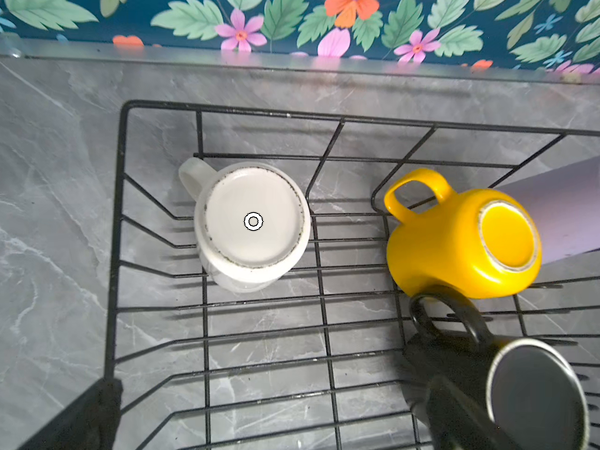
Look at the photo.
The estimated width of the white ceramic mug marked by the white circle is 8.0 centimetres.
